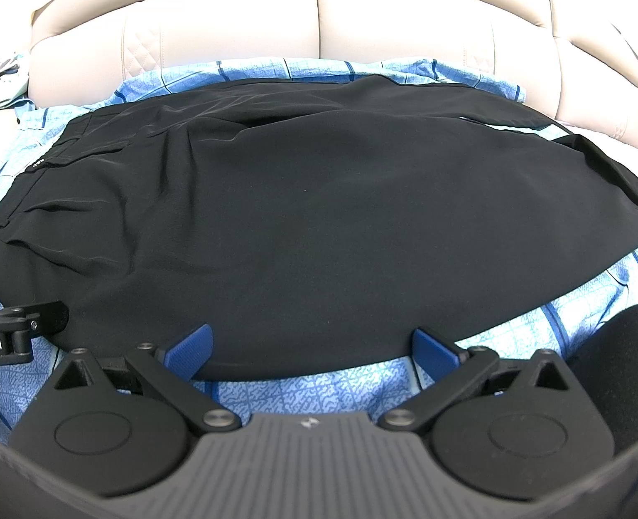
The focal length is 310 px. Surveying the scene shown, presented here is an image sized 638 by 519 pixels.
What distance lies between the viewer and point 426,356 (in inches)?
4.13

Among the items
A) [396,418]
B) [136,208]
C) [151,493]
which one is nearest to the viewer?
[151,493]

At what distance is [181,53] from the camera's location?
1.336 feet

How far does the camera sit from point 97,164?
0.215 meters

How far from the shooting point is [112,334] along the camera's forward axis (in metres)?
0.120

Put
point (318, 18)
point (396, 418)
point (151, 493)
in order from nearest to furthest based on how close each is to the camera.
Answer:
point (151, 493) → point (396, 418) → point (318, 18)

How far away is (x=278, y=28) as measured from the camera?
1.369ft

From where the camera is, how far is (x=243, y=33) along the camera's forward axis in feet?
1.347

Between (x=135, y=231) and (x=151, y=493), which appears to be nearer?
(x=151, y=493)

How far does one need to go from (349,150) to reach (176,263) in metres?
0.105

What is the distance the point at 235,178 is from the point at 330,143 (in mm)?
55

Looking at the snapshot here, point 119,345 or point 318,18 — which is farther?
point 318,18

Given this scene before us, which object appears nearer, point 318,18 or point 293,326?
point 293,326

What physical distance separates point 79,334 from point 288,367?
0.351 feet

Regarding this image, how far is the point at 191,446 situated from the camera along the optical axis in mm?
49

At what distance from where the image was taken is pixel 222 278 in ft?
0.437

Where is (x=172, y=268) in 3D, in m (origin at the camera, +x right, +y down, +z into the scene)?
(-0.068, 0.004, 0.135)

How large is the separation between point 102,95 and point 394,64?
0.547 m

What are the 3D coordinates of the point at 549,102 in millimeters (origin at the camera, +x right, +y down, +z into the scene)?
(570, -376, 535)

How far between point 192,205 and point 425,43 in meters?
0.546

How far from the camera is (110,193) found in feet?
0.658

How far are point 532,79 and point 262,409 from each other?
788mm

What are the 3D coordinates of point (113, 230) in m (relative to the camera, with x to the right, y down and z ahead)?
(-0.125, -0.017, 0.161)
